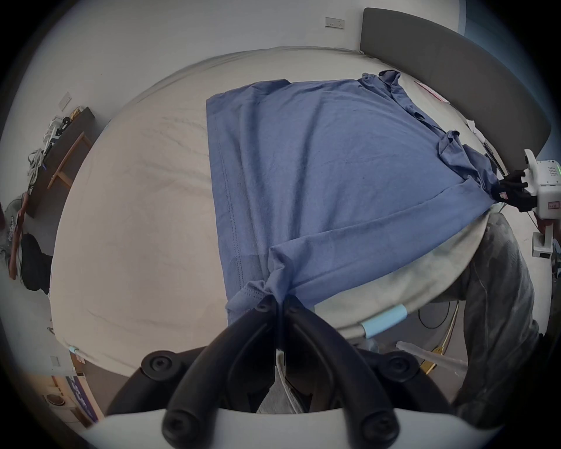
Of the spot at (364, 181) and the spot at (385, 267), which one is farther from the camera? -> spot at (364, 181)
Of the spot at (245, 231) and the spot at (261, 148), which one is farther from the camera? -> spot at (261, 148)
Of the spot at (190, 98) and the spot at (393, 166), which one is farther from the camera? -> spot at (190, 98)
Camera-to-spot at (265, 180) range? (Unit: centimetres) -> 20
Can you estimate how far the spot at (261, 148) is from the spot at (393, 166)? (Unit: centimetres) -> 20
